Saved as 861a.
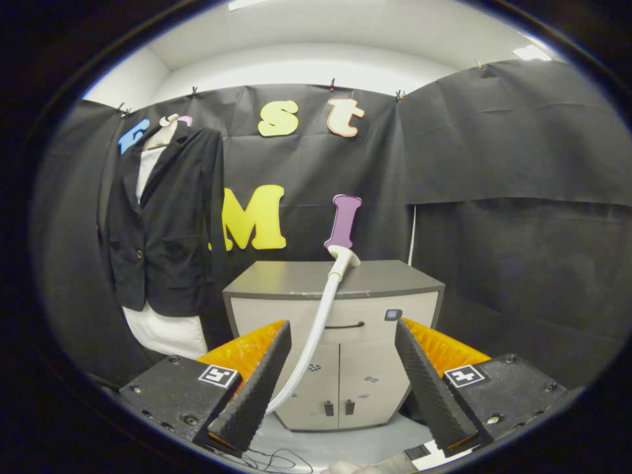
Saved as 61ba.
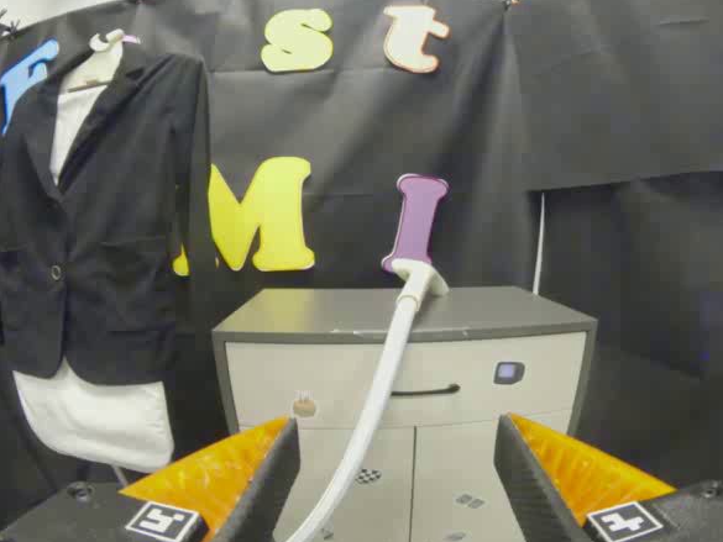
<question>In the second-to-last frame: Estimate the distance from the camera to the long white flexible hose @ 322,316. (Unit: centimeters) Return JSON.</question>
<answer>{"value_cm": 36.3}</answer>
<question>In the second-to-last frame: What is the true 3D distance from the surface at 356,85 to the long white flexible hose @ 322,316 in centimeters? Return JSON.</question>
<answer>{"value_cm": 119.3}</answer>
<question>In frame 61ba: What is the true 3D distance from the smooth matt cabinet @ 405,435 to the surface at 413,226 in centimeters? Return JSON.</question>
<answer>{"value_cm": 63.9}</answer>
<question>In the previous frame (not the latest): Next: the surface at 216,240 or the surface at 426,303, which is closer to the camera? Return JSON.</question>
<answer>{"value": "surface at 426,303"}</answer>
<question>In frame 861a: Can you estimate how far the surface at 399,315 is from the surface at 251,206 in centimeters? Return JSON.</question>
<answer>{"value_cm": 76.0}</answer>
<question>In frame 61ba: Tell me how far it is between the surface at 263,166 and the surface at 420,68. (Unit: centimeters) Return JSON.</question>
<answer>{"value_cm": 50.8}</answer>
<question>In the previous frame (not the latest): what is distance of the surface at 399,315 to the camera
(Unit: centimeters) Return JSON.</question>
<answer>{"value_cm": 45.0}</answer>
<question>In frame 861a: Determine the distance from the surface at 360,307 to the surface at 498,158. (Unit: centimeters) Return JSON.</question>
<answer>{"value_cm": 65.3}</answer>
